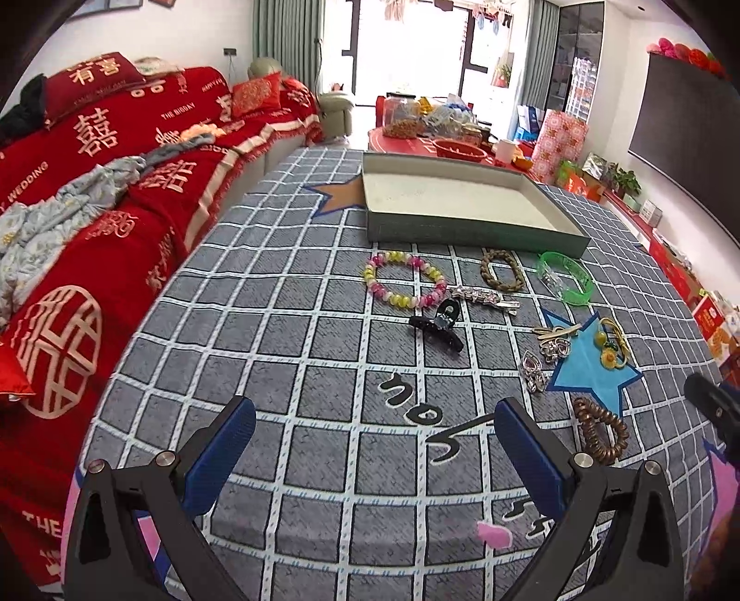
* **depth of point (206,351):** 0.187 meters
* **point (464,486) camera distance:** 0.136 meters
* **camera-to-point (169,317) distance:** 0.202 meters
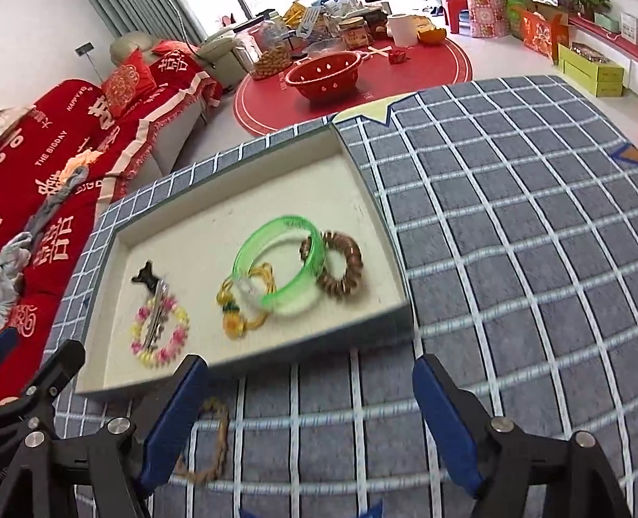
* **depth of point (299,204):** 0.290 meters
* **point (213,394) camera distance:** 0.205 meters
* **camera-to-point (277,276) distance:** 0.246 meters
